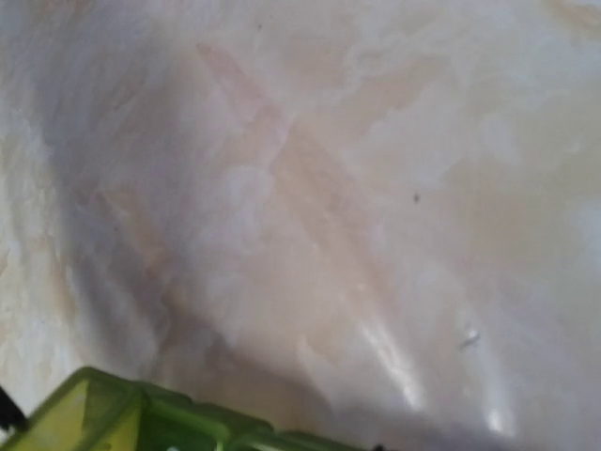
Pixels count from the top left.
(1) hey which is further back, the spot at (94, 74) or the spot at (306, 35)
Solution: spot at (94, 74)
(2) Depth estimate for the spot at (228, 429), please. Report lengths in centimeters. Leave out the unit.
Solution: 10.1
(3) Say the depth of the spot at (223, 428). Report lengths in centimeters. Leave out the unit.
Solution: 10.2
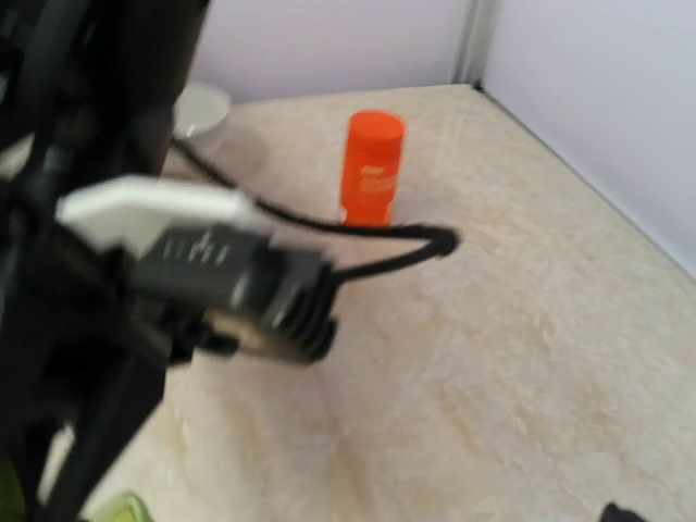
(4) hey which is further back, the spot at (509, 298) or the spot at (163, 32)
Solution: spot at (509, 298)
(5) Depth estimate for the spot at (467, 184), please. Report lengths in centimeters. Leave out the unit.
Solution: 61.3
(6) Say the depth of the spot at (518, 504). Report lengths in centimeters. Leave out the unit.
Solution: 34.3
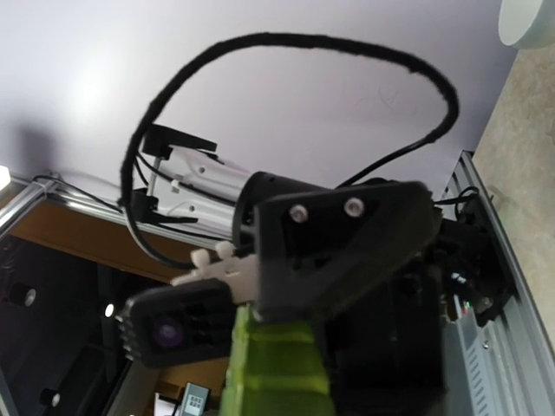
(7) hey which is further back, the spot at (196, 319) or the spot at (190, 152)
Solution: spot at (190, 152)
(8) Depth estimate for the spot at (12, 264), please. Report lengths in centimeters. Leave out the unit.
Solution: 336.4
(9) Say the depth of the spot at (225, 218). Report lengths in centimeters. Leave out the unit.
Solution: 36.6
